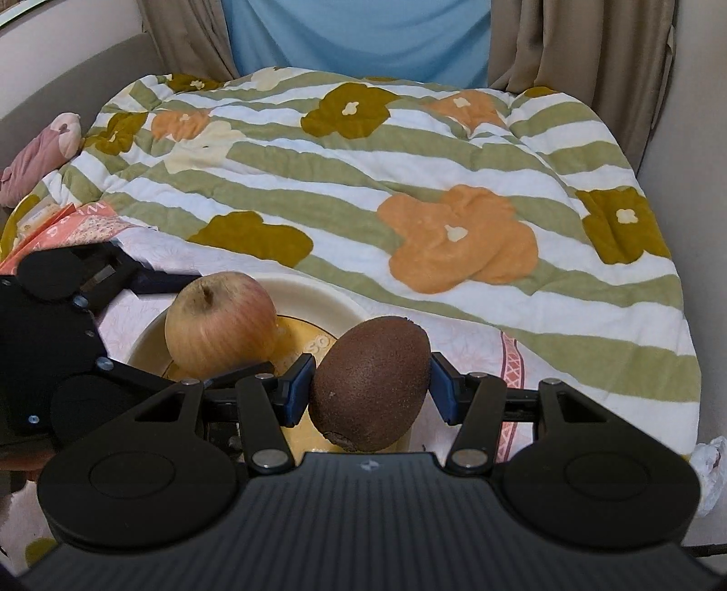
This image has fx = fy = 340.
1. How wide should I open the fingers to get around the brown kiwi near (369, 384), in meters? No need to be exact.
I'd put it at 0.04 meters.
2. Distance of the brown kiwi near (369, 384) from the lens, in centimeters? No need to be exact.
It's 12 centimeters away.
